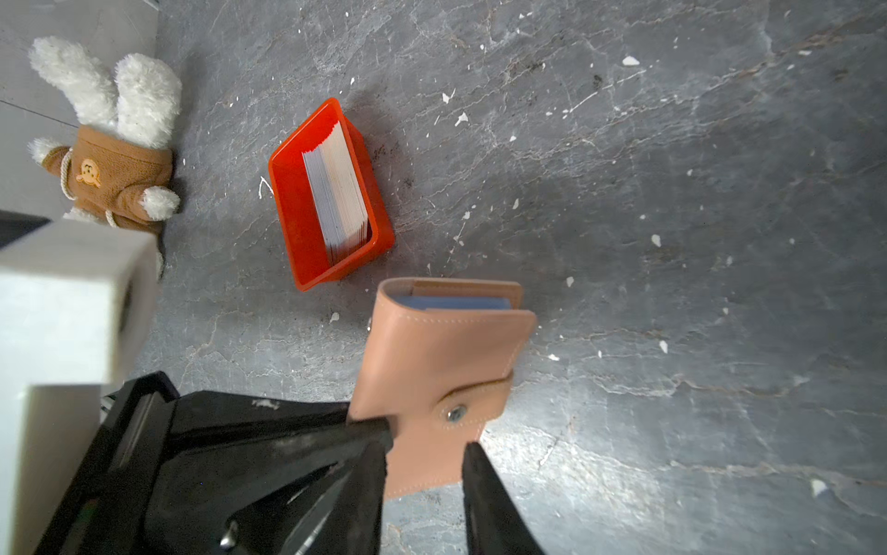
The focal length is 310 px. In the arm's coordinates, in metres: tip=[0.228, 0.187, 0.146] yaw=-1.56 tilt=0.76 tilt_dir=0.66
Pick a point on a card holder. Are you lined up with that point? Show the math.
Card holder: at (446, 366)
Spot straight below the gripper: (485, 405)
Error right in the picture ≈ -0.007 m
Error up in the picture ≈ 0.020 m
Picture right, in the arm's axes = (cos(yaw), sin(yaw)) = (cos(-1.56), sin(-1.56)) = (0.011, -1.000)
Picture up, in the arm's axes = (-sin(yaw), cos(yaw)) = (1.000, 0.011)
Move = error right * picture right + error up * picture up = -0.007 * (0.011, -1.000) + 0.020 * (1.000, 0.011) = (0.020, 0.007) m
New position = tip + move = (0.228, 0.187) + (0.020, 0.007) = (0.248, 0.194) m
Length of the move = sqrt(0.020^2 + 0.007^2) = 0.021 m
Lined up (within 0.02 m)? 0.021 >= 0.02, so no
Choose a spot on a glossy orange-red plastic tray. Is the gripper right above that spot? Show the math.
Glossy orange-red plastic tray: at (292, 211)
Spot straight below the gripper: (485, 405)
Error right in the picture ≈ -0.195 m
Error up in the picture ≈ 0.130 m
Picture right, in the arm's axes = (cos(yaw), sin(yaw)) = (cos(-1.56), sin(-1.56)) = (0.011, -1.000)
Picture up, in the arm's axes = (-sin(yaw), cos(yaw)) = (1.000, 0.011)
Move = error right * picture right + error up * picture up = -0.195 * (0.011, -1.000) + 0.130 * (1.000, 0.011) = (0.128, 0.196) m
New position = tip + move = (0.228, 0.187) + (0.128, 0.196) = (0.356, 0.383) m
Length of the move = sqrt(0.128^2 + 0.196^2) = 0.234 m
Lined up (within 0.02 m)? 0.234 >= 0.02, so no
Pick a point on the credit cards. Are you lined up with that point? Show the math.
Credit cards: at (338, 193)
Spot straight below the gripper: (485, 405)
Error right in the picture ≈ -0.128 m
Error up in the picture ≈ 0.131 m
Picture right, in the arm's axes = (cos(yaw), sin(yaw)) = (cos(-1.56), sin(-1.56)) = (0.011, -1.000)
Picture up, in the arm's axes = (-sin(yaw), cos(yaw)) = (1.000, 0.011)
Move = error right * picture right + error up * picture up = -0.128 * (0.011, -1.000) + 0.131 * (1.000, 0.011) = (0.130, 0.129) m
New position = tip + move = (0.228, 0.187) + (0.130, 0.129) = (0.358, 0.316) m
Length of the move = sqrt(0.130^2 + 0.129^2) = 0.183 m
Lined up (within 0.02 m)? 0.183 >= 0.02, so no
